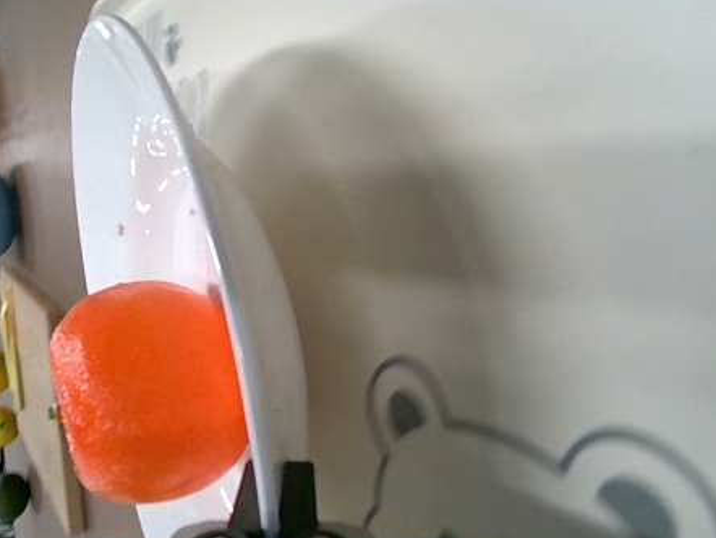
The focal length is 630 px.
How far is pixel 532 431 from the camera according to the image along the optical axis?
144 millimetres

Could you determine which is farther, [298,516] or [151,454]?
[151,454]

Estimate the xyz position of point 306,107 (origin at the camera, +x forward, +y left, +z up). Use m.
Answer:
(0.203, 0.017, 0.052)

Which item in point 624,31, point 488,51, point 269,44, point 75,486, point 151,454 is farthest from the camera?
point 75,486

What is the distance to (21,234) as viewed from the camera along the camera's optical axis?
71.6 centimetres

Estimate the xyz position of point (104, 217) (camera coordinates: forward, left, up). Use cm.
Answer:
(26.7, 11.0, 2.2)

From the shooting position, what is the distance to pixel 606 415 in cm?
12.8

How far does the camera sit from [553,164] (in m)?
0.132

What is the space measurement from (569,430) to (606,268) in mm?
36

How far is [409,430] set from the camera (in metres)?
0.179

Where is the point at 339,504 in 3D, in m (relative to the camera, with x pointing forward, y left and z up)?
(0.214, 0.006, -0.081)

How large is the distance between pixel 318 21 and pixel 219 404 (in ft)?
0.393

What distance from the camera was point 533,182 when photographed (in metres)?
0.136

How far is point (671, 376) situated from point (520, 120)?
60mm

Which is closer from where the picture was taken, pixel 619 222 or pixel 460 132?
pixel 619 222

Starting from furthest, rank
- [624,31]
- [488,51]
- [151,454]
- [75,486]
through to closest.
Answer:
[75,486] → [151,454] → [488,51] → [624,31]

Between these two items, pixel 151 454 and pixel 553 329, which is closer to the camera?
pixel 553 329

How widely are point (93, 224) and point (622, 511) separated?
0.768ft

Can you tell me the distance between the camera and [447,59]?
153mm

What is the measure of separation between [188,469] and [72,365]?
4.5cm

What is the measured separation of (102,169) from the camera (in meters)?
0.256

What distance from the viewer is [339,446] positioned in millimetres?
209

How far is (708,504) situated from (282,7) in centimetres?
18.3
